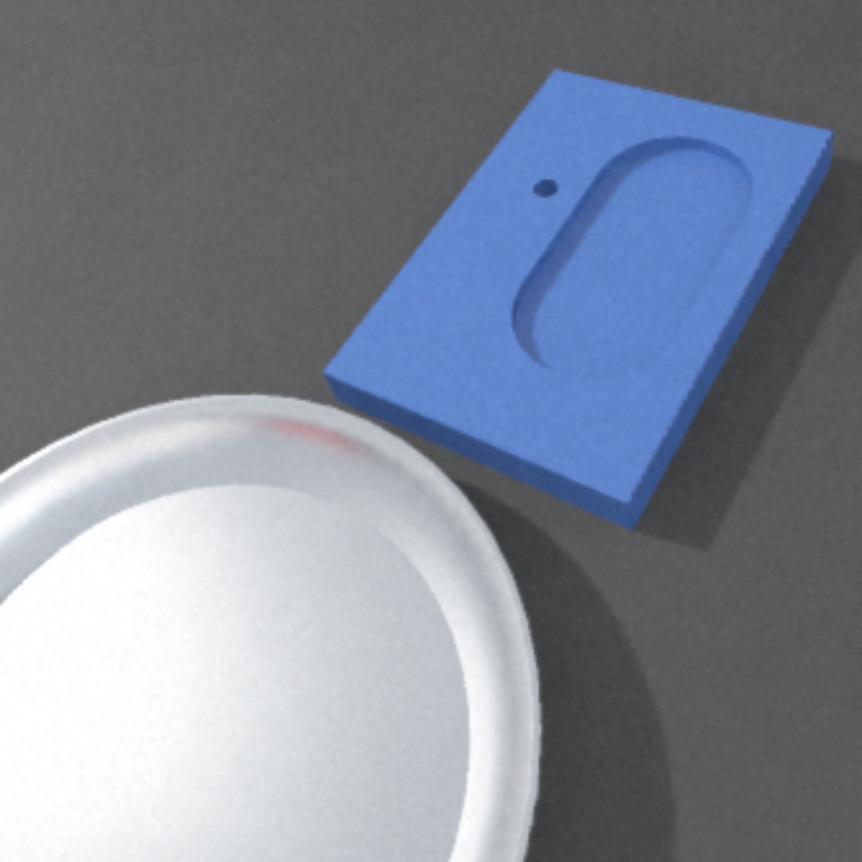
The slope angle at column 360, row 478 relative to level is 34°.
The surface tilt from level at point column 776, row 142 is 0°.
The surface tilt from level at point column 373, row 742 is 0°.
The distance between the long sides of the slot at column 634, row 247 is 0.048 metres.
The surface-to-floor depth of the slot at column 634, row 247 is 0.005 metres.
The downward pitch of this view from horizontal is 55°.
